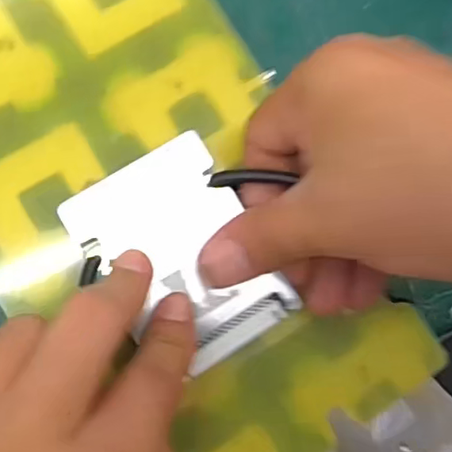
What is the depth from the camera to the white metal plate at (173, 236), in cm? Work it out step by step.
Edge pixels: (117, 170), (229, 357)
Actual size parallel to the image plane ≈ 8.2 cm
Size in pixels = √((229 - 117)² + (357 - 170)²) = 218 px
Focal length ≈ 560 px
Distance from the camera = focal length × actual size / size in pixels = 560 × 8.2 / 218 = 21.1 cm
